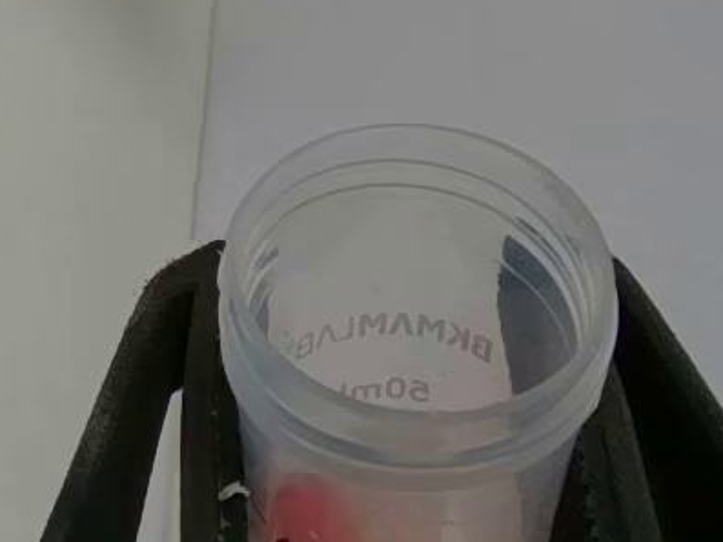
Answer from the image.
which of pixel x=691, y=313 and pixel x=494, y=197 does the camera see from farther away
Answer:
pixel x=691, y=313
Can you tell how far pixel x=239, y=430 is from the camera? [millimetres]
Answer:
about 104 mm
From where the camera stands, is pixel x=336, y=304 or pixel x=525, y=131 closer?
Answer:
pixel x=336, y=304
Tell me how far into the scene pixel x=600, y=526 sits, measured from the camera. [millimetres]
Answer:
about 94 mm
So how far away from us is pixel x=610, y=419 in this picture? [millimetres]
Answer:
about 103 mm
